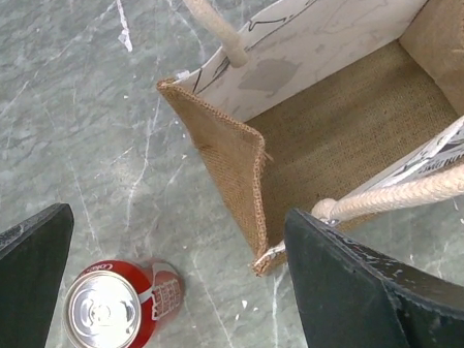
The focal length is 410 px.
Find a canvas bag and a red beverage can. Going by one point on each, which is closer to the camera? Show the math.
Canvas bag: at (366, 82), depth ≈ 36.0 cm
Red beverage can: at (121, 301), depth ≈ 25.9 cm
Compare the depths: 25.9 < 36.0
Answer: red beverage can
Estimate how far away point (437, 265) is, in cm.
32.6
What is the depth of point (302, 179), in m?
0.356
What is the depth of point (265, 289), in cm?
35.0
